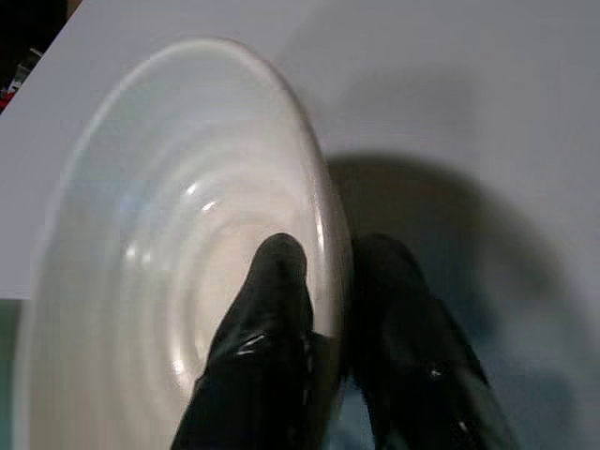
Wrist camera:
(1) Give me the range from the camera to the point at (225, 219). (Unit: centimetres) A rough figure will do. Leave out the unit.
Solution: 16
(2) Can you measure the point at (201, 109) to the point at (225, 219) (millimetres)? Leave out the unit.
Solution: 45
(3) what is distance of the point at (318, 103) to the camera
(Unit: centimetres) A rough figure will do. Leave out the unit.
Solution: 17
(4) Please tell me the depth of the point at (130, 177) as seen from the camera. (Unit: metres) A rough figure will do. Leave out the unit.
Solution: 0.16
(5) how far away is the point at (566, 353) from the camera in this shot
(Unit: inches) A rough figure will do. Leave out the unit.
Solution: 4
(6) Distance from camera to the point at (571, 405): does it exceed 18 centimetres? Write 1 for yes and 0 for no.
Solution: 0
